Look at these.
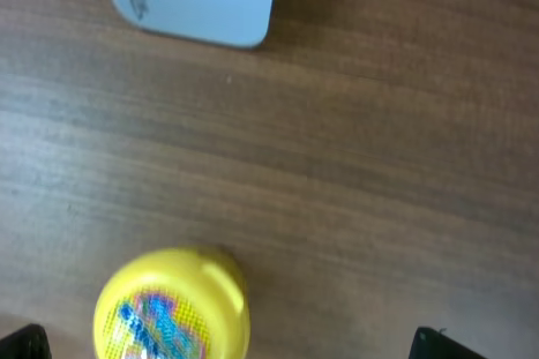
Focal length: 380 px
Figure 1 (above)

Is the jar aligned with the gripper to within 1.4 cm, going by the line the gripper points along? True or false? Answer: False.
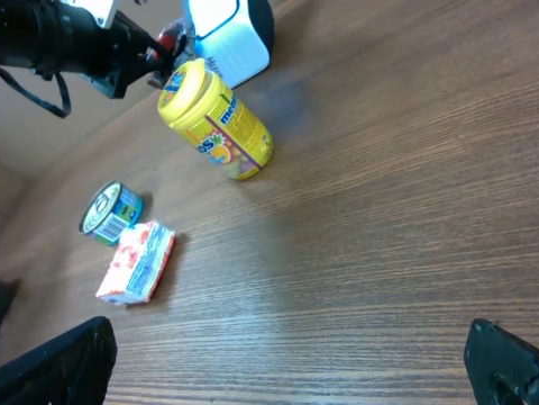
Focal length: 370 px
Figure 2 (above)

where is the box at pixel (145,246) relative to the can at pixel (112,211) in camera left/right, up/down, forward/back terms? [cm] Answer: 6.9 cm to the right, 2.7 cm down and 8.2 cm back.
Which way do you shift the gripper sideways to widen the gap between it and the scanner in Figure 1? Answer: Right.
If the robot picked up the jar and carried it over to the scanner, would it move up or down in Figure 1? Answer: Up.
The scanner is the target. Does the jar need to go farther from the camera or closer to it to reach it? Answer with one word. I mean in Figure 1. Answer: Farther.
